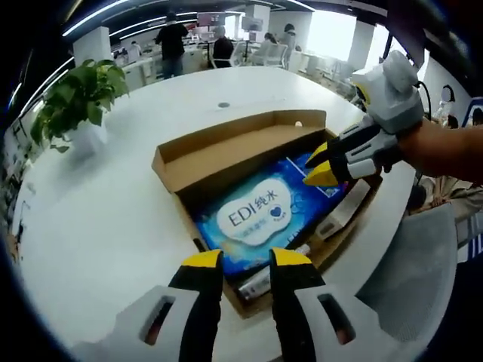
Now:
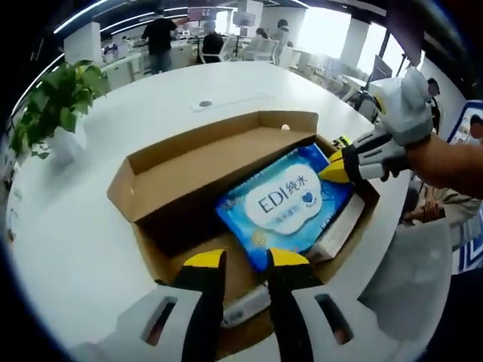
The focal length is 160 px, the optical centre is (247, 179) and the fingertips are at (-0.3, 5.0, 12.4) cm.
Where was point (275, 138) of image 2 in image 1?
[290, 132]
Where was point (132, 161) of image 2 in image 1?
[162, 151]
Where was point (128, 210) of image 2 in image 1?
[167, 184]
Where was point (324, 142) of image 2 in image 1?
[332, 135]
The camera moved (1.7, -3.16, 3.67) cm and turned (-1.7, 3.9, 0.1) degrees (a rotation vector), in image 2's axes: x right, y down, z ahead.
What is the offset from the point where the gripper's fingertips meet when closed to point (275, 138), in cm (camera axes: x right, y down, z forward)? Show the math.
Match in image 1: (290, 132)
Lens distortion: too large to triangulate
Depth ≈ 25.8 cm
Right of the camera ≈ 4.7 cm
Down from the camera ≈ -6.9 cm
Offset = (right, down, depth) - fingertips = (4.7, -6.9, 25.8) - (-0.3, 5.0, 12.4) = (5.0, -11.9, 13.4) cm
Between the fingers? no
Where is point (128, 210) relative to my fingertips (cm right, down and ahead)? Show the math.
Match in image 1: (167, 184)
Lens distortion: too large to triangulate
Depth ≈ 13.5 cm
Right of the camera ≈ -12.9 cm
Down from the camera ≈ 3.3 cm
Offset = (right, down, depth) - fingertips = (-12.9, 3.3, 13.5) - (-0.3, 5.0, 12.4) = (-12.6, -1.7, 1.1) cm
Between the fingers? no
